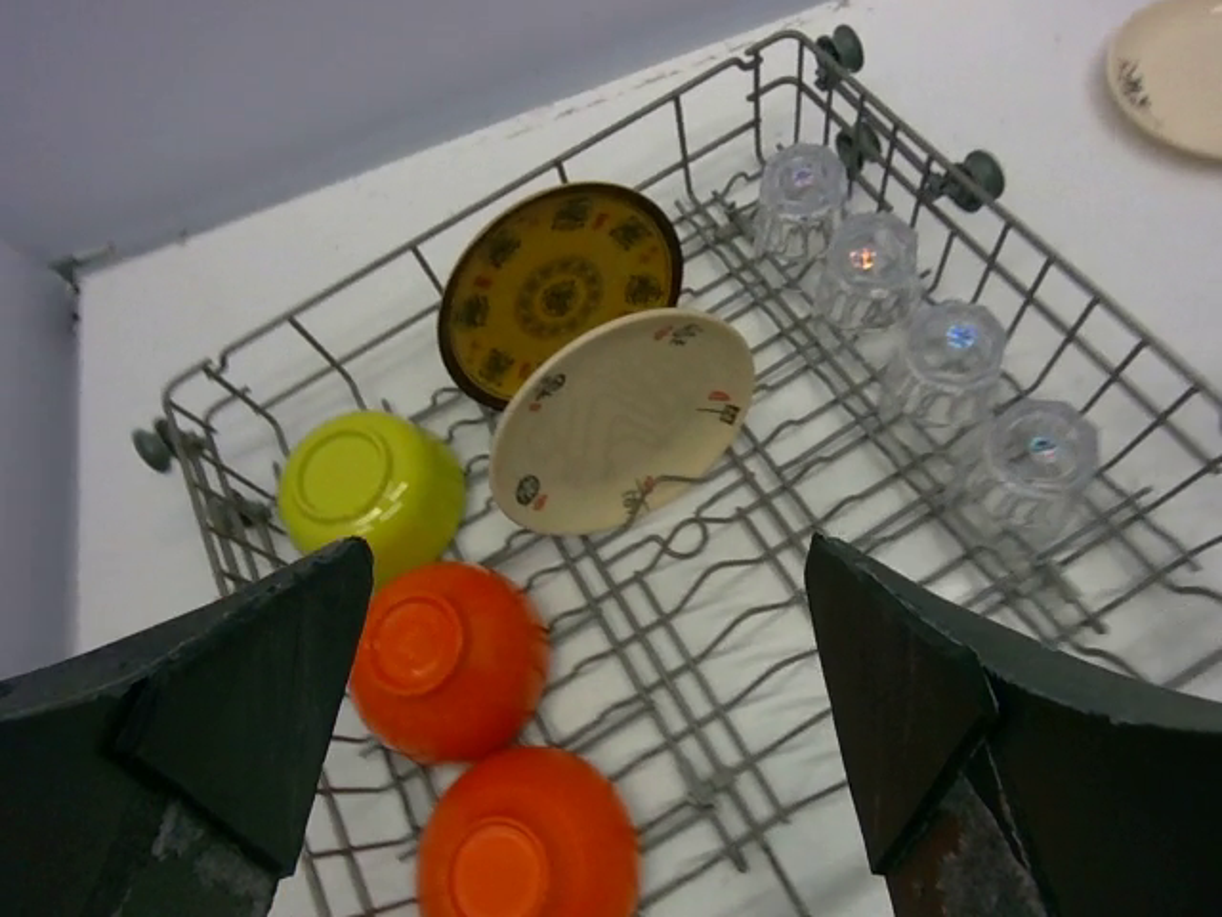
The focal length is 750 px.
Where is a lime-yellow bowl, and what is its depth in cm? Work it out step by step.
Location: (375, 478)
Endpoints: (291, 456), (453, 533)
Apparent span = sqrt((453 - 291)^2 + (533 - 456)^2) = 179 px
True span: about 10.2 cm
Depth = focal length * true span / apparent span = 750 * 10.2 / 179 = 42.7 cm
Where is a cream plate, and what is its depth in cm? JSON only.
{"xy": [1165, 58], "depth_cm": 51.0}
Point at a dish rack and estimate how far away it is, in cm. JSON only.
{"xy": [625, 597], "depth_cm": 42.4}
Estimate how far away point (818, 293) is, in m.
0.440
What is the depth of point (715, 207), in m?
0.523
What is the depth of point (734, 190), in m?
0.526
